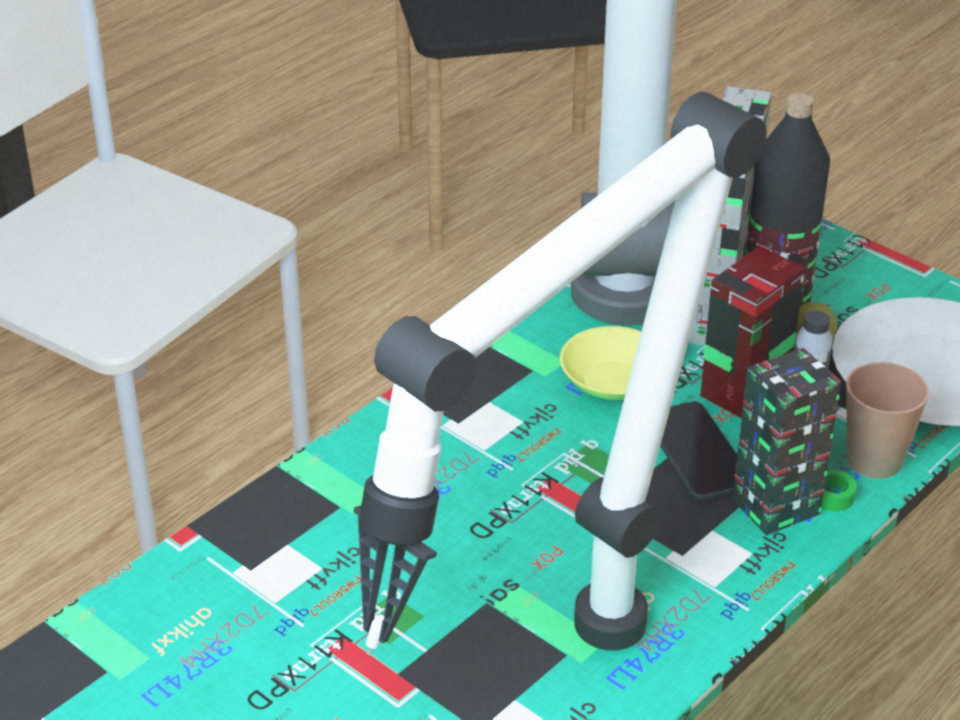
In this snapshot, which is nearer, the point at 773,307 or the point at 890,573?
the point at 773,307

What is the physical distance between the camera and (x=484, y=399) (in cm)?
220.2

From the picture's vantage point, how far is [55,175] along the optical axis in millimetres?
3869

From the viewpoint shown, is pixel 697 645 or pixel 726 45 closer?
pixel 697 645

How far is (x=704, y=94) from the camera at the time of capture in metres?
1.624

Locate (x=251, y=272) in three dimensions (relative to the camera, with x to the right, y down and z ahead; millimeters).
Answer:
(-350, -134, 2820)

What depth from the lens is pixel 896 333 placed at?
2296mm

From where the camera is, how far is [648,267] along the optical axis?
2.282 m

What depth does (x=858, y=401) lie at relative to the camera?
203.1cm

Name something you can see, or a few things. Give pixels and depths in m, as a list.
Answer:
- cup (882,417): 2.022 m
- box (785,440): 1.937 m

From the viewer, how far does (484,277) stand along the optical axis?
3.583 m

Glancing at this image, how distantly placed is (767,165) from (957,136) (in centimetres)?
197.1

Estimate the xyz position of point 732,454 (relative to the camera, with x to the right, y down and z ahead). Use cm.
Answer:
(29.0, 10.9, 211.2)

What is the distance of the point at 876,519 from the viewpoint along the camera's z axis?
2039 millimetres

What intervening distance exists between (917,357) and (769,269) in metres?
0.272

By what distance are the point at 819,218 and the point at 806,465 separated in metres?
0.376

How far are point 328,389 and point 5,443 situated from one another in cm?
57.1

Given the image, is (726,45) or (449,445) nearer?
(449,445)
